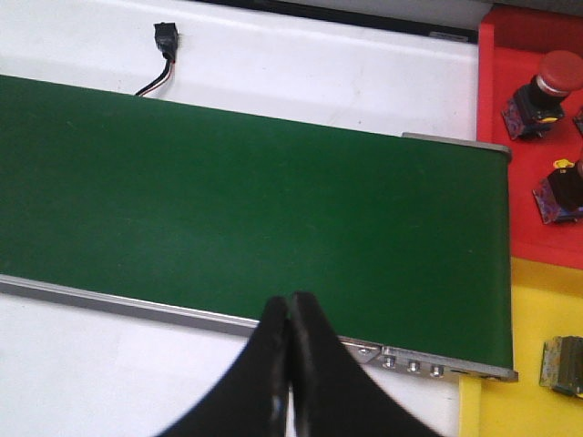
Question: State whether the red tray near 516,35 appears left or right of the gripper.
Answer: right

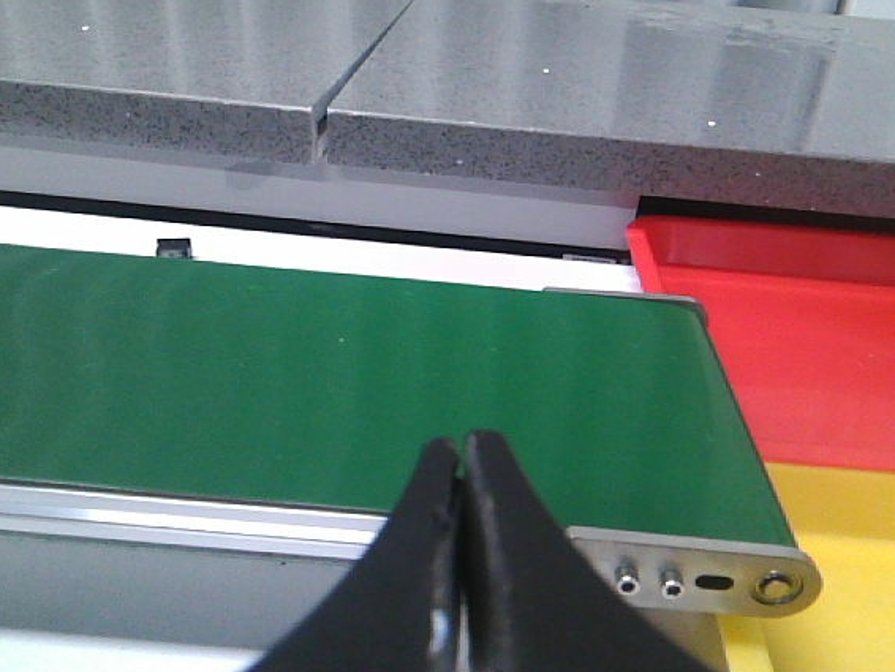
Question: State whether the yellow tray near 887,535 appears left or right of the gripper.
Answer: right

